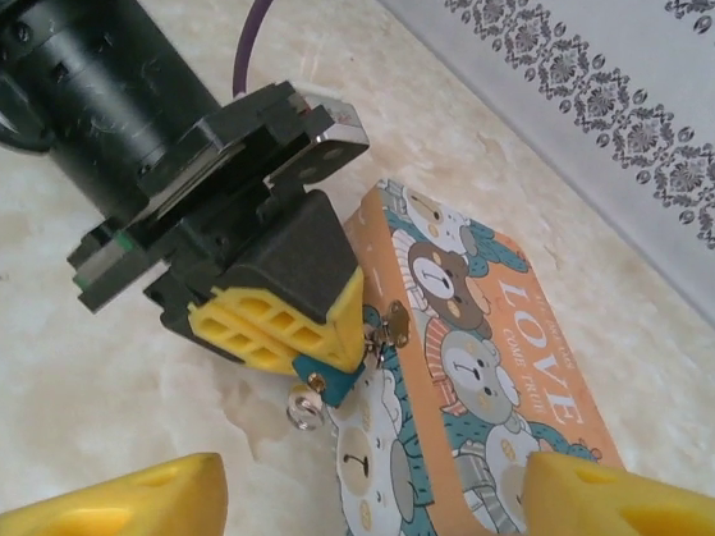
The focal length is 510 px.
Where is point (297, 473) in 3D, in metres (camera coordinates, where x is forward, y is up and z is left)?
(0.258, -0.107, 0.031)

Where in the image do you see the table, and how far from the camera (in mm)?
[91,398], 250 mm

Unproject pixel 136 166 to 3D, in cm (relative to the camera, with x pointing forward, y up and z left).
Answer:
(15.7, 3.1, 6.8)

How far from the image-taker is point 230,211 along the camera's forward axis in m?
0.171

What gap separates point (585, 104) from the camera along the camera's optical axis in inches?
21.84

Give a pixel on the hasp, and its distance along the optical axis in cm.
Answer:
[395, 324], 22.3 cm

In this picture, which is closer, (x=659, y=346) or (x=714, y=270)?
(x=659, y=346)

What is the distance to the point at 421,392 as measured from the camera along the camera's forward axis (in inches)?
7.89

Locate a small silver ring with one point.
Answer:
(302, 412)

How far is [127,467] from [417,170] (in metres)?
0.339

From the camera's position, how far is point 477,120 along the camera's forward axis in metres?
0.570

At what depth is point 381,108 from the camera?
51.8cm

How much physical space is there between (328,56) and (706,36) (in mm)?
363

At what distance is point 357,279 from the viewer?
196 millimetres

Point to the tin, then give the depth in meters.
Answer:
[500,398], 0.218 meters

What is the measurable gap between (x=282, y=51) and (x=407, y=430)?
44.0cm

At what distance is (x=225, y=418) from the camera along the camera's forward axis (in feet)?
0.870

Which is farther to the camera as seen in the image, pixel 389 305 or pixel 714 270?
pixel 714 270

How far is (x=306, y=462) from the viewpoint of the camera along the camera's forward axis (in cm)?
26.4

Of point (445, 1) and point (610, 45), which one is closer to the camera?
point (610, 45)

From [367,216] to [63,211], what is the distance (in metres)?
0.193

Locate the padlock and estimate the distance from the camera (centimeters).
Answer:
(328, 375), 19.4 centimeters
